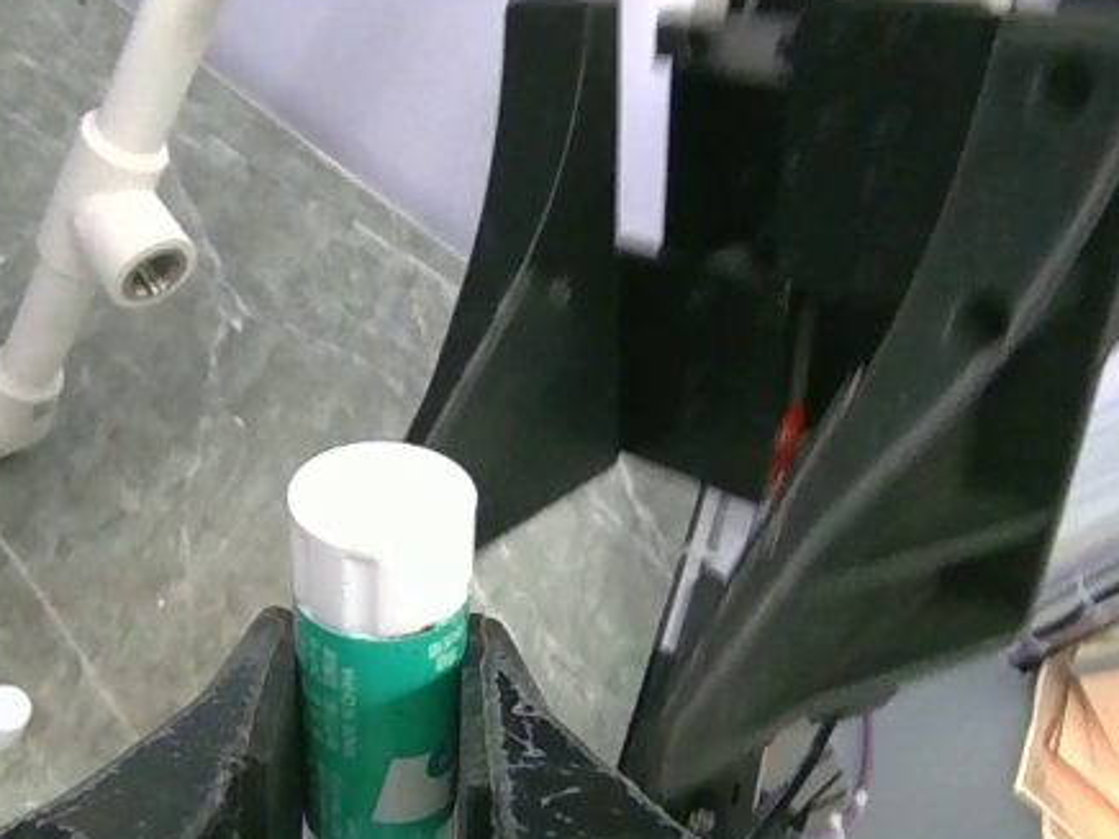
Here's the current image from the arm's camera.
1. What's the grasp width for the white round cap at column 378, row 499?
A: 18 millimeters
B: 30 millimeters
A
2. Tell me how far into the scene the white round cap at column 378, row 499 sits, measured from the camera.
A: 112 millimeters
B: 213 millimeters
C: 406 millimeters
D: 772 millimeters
A
